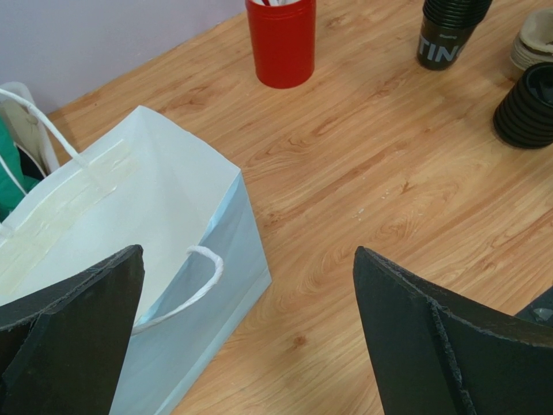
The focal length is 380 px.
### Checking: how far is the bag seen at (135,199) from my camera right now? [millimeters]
352 mm.

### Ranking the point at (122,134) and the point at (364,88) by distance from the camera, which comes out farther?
That's the point at (364,88).

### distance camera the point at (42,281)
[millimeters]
301 mm from the camera.

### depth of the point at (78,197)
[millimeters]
It's about 301 mm away.

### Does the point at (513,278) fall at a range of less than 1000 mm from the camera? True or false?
true

